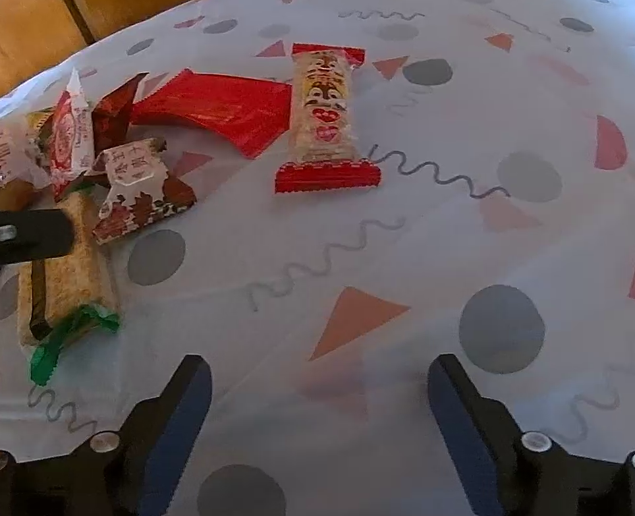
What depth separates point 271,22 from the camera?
0.308m

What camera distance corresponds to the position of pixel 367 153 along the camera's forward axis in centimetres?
18.8

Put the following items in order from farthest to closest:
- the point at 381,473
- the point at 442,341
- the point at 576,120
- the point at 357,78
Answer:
the point at 357,78
the point at 576,120
the point at 442,341
the point at 381,473

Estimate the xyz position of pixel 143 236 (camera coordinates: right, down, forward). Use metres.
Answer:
(-0.085, -0.010, 0.185)

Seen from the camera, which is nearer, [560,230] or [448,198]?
[560,230]

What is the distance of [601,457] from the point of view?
0.298 feet

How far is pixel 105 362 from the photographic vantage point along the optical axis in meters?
0.146

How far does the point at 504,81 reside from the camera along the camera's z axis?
20.5 cm

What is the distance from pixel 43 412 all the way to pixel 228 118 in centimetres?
17.6

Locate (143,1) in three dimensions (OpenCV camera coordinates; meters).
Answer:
(-0.223, -0.326, 0.408)

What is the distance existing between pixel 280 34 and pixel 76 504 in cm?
32.6

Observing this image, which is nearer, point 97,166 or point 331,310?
point 331,310

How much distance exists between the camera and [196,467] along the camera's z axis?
11.6 cm

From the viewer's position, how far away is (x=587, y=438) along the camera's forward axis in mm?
96

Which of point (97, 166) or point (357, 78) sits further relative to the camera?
point (357, 78)

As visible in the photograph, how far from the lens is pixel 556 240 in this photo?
13.8 centimetres

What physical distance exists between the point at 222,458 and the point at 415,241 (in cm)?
10.4

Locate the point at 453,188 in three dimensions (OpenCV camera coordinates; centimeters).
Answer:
(5.8, -2.9, 16.5)

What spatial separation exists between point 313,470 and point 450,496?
0.042m

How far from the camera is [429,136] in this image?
18.8 centimetres

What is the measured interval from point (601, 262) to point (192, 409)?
0.490 feet

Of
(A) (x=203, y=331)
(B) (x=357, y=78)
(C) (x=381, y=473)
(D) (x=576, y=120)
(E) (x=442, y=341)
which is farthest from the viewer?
(B) (x=357, y=78)

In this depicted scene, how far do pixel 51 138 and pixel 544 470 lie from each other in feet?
0.998
